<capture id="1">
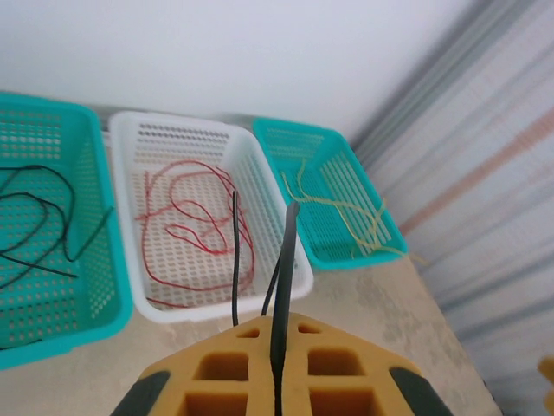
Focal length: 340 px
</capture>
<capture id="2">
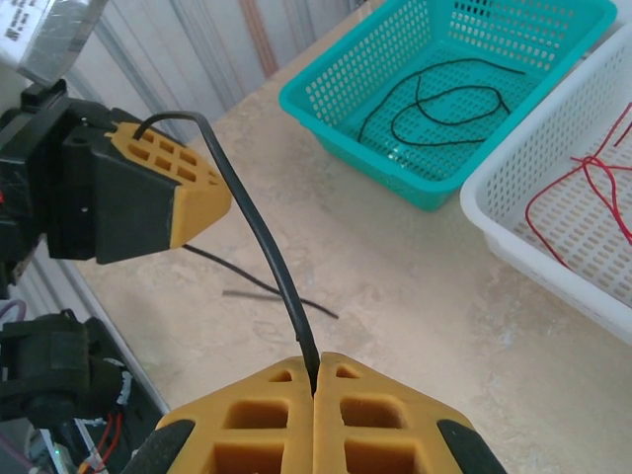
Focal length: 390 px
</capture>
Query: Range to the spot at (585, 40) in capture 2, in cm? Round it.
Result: 44 cm
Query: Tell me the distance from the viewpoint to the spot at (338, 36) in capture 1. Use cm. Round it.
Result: 72 cm
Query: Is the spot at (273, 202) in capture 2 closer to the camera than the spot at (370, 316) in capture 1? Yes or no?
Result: yes
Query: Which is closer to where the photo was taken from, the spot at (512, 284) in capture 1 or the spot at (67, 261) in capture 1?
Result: the spot at (67, 261) in capture 1
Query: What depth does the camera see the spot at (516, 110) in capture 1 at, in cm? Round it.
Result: 72 cm
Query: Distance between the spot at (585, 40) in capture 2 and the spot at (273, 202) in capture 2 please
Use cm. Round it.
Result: 42 cm
